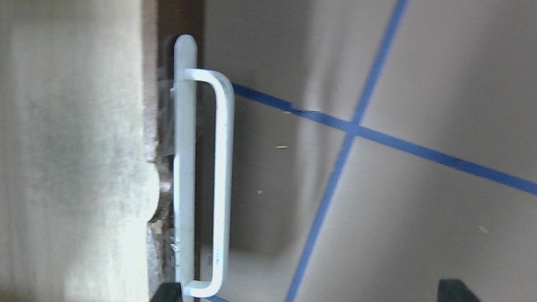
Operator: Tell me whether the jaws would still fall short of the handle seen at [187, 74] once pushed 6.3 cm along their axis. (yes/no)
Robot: yes
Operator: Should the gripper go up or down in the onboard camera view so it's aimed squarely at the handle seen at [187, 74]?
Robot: up
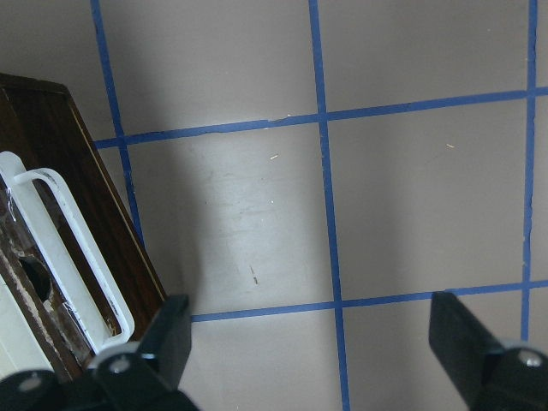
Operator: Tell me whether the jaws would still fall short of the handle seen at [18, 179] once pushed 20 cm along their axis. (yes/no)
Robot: no
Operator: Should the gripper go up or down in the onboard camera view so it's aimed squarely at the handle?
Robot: up
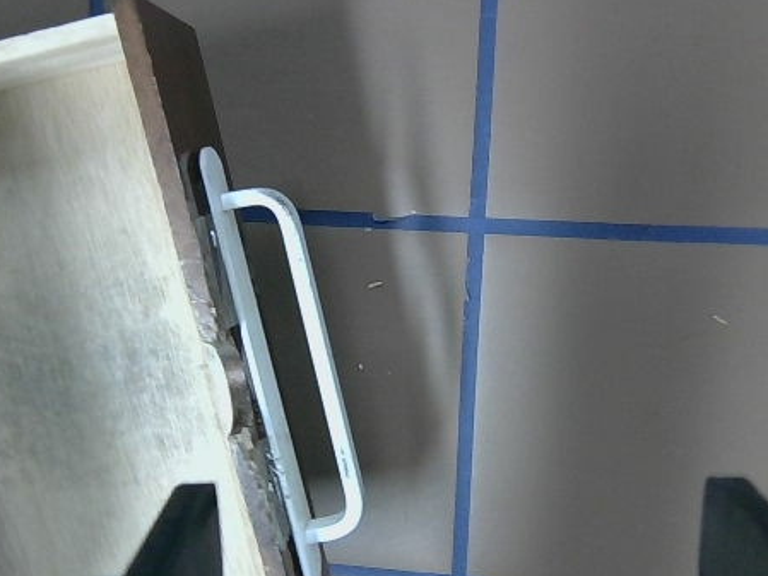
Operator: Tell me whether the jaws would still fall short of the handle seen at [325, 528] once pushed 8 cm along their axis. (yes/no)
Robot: yes
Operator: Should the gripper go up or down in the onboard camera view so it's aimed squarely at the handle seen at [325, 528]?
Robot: down
